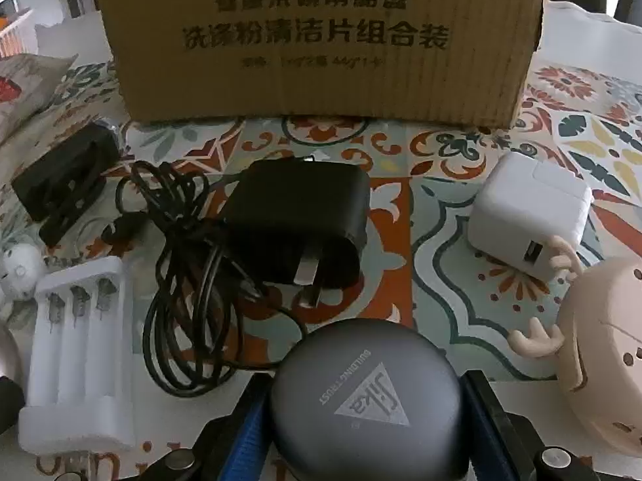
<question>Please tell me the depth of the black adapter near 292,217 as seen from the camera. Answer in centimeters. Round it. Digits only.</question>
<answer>13</answer>
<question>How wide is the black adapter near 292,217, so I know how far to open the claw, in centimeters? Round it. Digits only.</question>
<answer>5</answer>
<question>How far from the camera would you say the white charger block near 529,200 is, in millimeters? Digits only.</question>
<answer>142</answer>
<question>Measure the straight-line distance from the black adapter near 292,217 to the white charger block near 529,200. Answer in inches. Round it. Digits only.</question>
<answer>3</answer>
